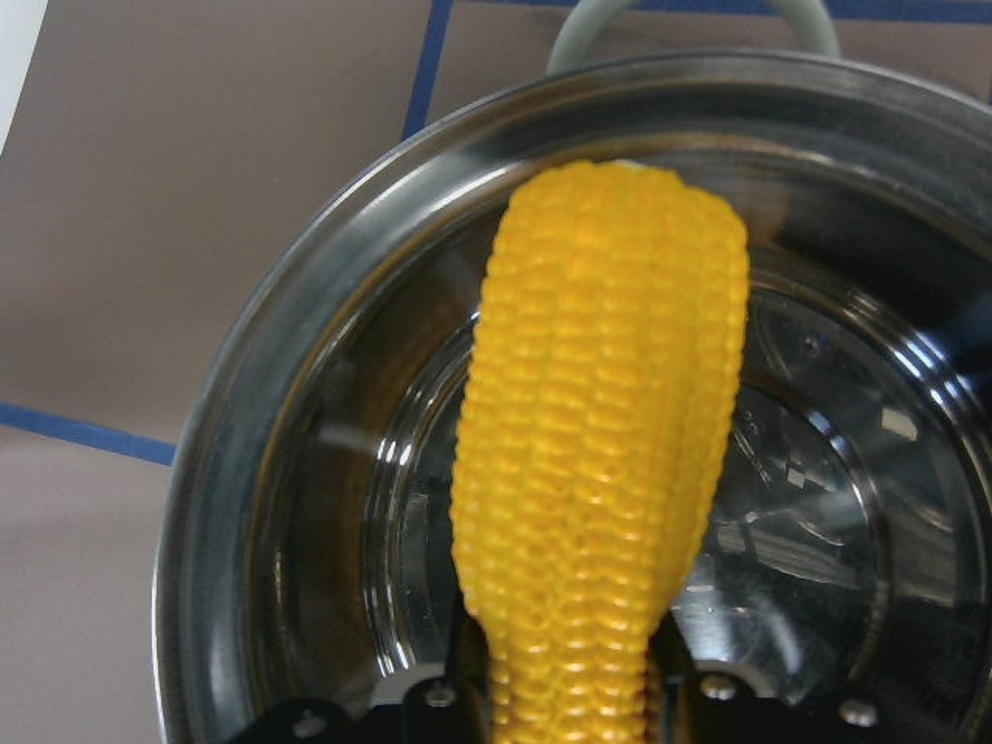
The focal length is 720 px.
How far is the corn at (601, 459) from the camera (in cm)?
13.8
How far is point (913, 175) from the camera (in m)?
0.16
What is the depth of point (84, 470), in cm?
33.9
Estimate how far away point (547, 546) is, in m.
0.13
